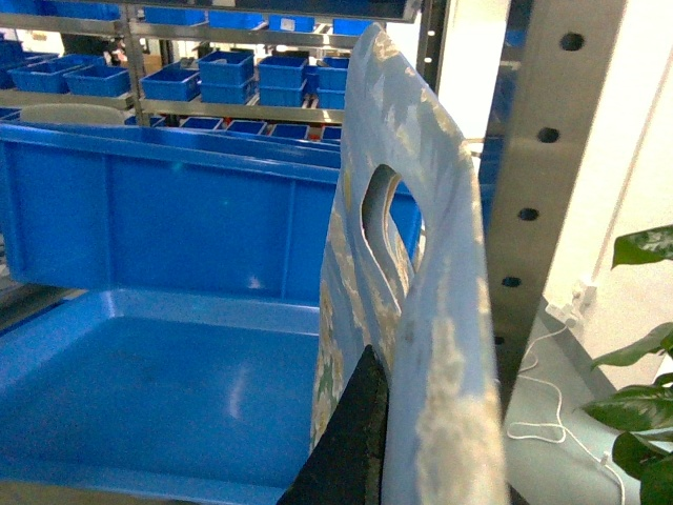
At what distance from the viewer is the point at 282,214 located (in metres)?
0.45

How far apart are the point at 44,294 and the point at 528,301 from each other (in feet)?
1.77

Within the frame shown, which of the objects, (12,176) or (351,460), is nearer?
(351,460)

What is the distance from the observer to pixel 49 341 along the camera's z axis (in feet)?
1.32

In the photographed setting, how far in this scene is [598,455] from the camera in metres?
1.37

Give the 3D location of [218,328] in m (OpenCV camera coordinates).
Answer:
(-0.145, 0.073, 0.475)

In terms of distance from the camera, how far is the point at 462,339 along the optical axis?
0.06 metres

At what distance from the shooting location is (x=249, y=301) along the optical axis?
0.47 m

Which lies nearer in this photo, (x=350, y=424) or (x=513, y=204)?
(x=350, y=424)

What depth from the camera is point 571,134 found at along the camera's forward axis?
0.24 metres

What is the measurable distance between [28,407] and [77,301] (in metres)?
0.14

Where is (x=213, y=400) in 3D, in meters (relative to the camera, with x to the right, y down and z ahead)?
(-0.118, 0.121, 0.373)

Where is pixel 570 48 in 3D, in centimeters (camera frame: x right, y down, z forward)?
(12.0, -11.5, 22.6)

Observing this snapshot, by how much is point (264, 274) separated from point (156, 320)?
13.5 centimetres

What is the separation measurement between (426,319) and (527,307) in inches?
9.80

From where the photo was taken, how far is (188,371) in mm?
404

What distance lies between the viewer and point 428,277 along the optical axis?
74 mm

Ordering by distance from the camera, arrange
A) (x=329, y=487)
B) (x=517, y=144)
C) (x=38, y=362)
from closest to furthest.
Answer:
1. (x=329, y=487)
2. (x=517, y=144)
3. (x=38, y=362)

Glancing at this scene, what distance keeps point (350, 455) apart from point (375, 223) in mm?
58

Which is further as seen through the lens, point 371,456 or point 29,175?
point 29,175

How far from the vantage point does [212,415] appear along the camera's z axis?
1.168 ft

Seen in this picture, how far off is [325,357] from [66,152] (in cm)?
42.1

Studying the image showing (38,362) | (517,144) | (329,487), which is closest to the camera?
(329,487)
